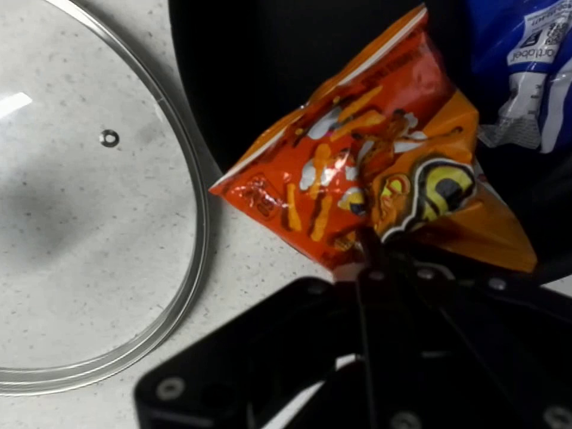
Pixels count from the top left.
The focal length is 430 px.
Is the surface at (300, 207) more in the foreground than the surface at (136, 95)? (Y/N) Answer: Y
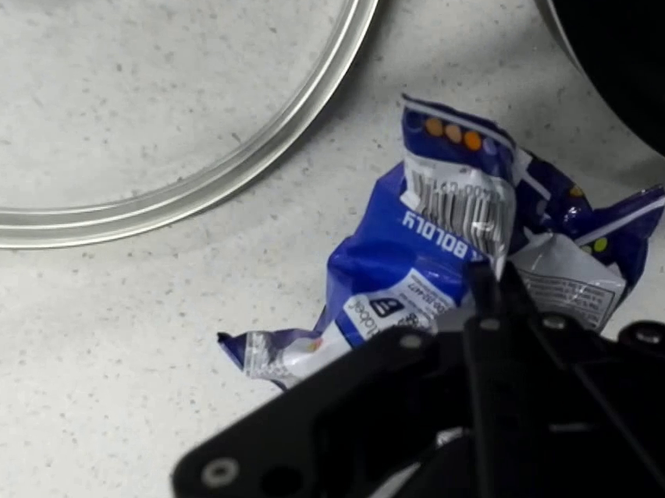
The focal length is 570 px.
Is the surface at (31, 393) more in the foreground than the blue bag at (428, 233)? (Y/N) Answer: N
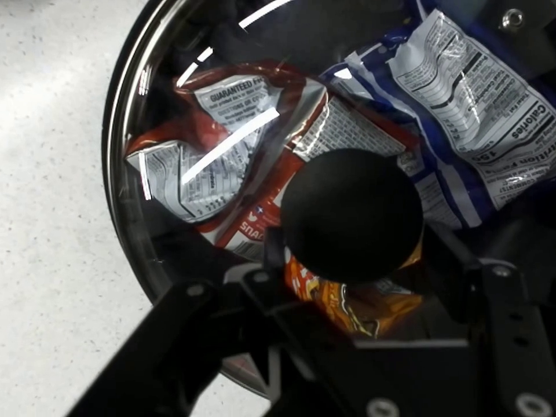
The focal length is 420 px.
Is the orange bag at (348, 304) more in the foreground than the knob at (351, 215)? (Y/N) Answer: N
